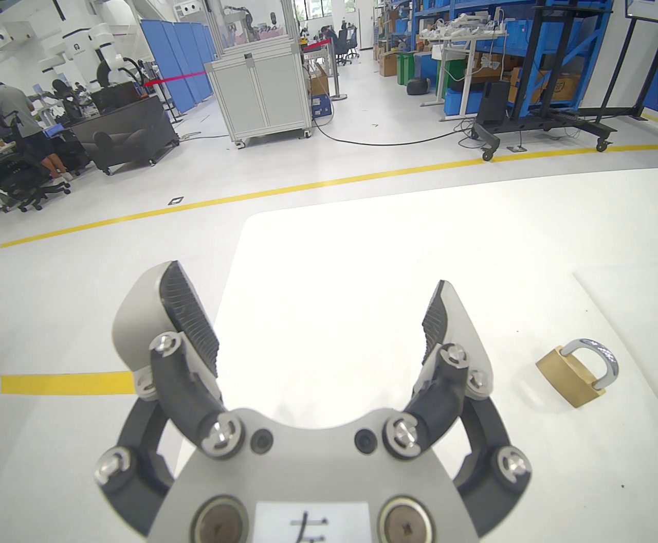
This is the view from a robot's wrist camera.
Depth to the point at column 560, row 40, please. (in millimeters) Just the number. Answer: 1511
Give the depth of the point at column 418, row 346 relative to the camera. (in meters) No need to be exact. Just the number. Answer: 0.25
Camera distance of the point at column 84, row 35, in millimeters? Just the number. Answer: 2420
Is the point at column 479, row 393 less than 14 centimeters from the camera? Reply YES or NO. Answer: YES
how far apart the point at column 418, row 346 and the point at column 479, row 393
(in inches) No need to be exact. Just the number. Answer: 7
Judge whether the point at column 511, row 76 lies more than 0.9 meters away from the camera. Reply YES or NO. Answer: YES
